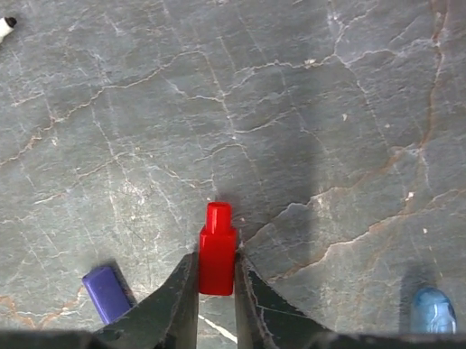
Input: Along the camera's left-right direction, which way would the purple-capped pen located at (102, 283) have to move to get farther from the small red pen cap located at (219, 234): right or left?
Output: left
Input: If an object sitting exactly at the photo's centre swapped places with the purple-capped pen located at (102, 283), which way would the purple-capped pen located at (102, 283) move, left or right?
Output: right
